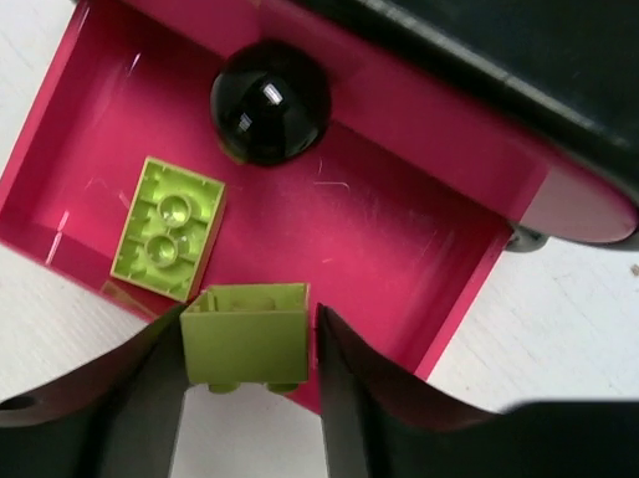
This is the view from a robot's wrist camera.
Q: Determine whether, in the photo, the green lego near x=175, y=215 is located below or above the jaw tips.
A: above
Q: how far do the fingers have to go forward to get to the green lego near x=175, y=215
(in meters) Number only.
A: 0.051
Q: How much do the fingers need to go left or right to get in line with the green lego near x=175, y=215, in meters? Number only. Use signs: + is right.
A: -0.032
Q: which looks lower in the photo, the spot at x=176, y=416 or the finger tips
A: the spot at x=176, y=416
